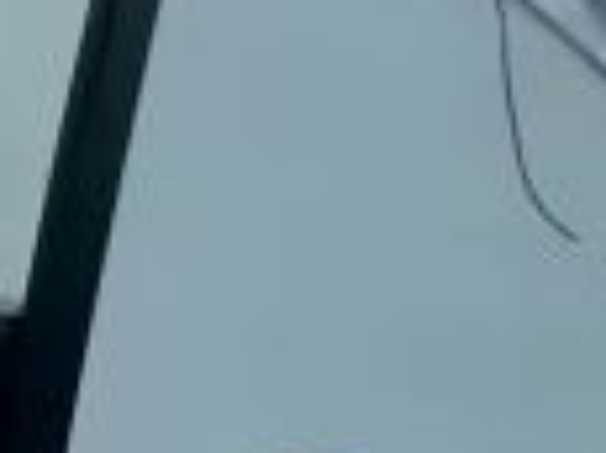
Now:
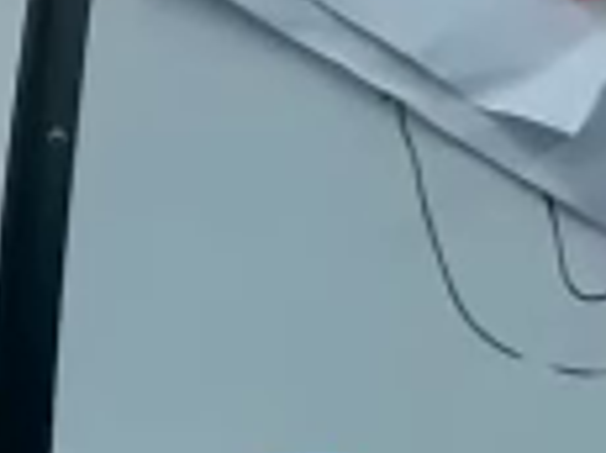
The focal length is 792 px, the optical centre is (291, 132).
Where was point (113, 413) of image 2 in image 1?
[171, 232]
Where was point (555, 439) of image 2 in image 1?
[597, 327]
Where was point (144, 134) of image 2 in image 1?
out of view
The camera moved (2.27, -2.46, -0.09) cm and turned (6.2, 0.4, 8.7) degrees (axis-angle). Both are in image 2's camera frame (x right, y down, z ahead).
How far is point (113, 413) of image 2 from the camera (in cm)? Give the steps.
Match in image 1: (171, 232)
Lens distortion: too large to triangulate
Depth by eye ≈ 22.5 cm
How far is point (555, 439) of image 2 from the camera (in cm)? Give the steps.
Match in image 1: (597, 327)
Lens distortion: too large to triangulate
Depth by eye ≈ 23.5 cm
